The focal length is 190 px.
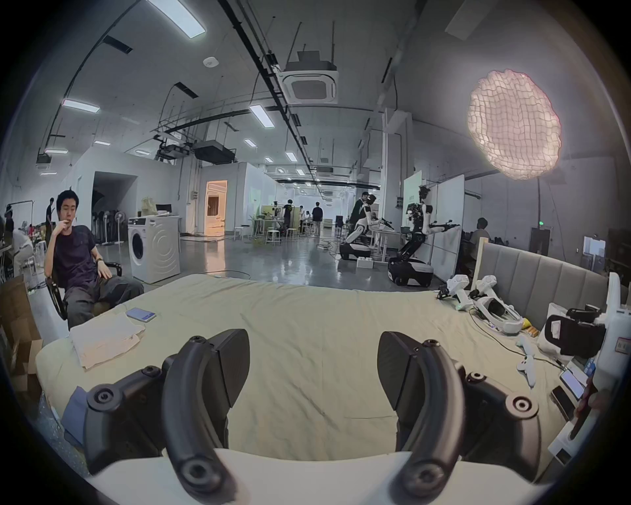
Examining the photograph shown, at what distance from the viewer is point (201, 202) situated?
6.44 meters

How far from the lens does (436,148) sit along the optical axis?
549.0cm

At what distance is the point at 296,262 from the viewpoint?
3.77 m

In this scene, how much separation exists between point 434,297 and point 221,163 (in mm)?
7948

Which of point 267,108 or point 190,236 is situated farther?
point 190,236

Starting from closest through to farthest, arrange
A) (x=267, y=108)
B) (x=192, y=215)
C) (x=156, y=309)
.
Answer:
(x=156, y=309) < (x=267, y=108) < (x=192, y=215)

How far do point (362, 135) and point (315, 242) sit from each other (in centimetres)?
465.4

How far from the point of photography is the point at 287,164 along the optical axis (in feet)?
23.80

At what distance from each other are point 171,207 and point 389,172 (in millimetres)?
8084

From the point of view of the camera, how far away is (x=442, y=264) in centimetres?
276.2

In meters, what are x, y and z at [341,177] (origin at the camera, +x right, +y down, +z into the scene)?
(1.058, -3.120, 7.224)

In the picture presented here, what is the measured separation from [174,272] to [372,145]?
7183 millimetres

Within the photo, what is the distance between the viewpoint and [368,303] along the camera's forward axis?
34.11 inches

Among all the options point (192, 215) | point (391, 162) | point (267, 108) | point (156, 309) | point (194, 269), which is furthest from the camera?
point (192, 215)

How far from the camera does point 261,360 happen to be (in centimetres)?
44.3

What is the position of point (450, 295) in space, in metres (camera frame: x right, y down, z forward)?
(0.780, 0.244, 0.885)

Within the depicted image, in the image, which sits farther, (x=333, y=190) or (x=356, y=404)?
(x=333, y=190)

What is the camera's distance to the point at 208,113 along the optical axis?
421.7cm

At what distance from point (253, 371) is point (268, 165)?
821.4 cm

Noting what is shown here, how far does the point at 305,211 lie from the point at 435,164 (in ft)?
18.43

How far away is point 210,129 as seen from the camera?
531.1cm

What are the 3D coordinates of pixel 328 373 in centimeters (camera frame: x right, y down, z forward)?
(3.3, 31.2, 41.8)
